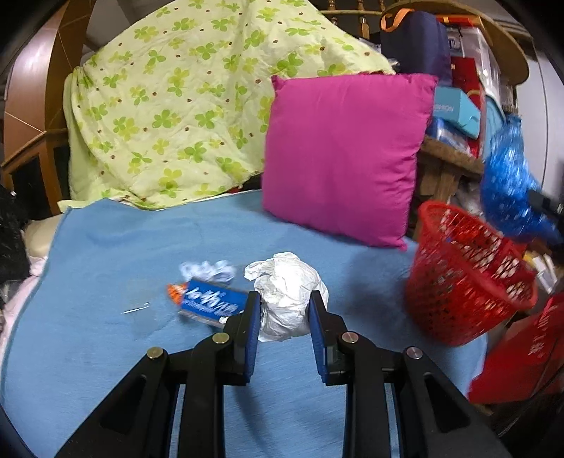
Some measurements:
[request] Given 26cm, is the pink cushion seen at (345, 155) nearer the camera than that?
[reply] no
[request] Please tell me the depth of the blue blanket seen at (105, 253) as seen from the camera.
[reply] 39.7cm
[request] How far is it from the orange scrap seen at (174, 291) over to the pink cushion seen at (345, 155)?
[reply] 35.8cm
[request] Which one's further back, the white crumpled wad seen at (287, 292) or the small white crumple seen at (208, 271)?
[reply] the small white crumple
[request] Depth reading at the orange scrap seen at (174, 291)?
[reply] 28.2cm
